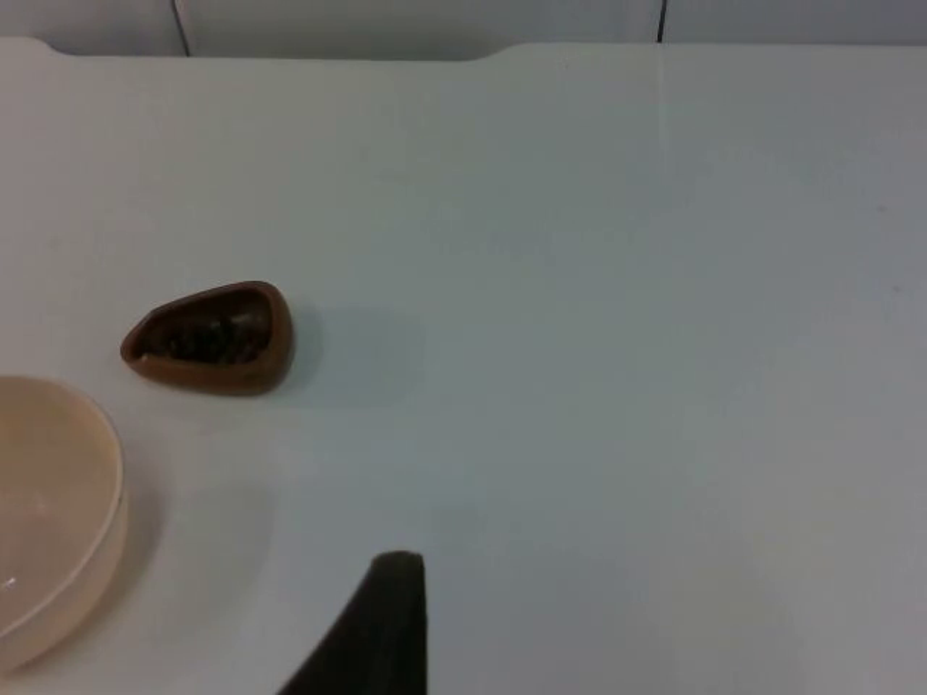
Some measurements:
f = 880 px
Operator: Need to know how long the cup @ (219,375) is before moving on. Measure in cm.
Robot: 9.5
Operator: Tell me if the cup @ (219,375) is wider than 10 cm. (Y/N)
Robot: N.
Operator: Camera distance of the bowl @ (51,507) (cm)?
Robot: 45.3
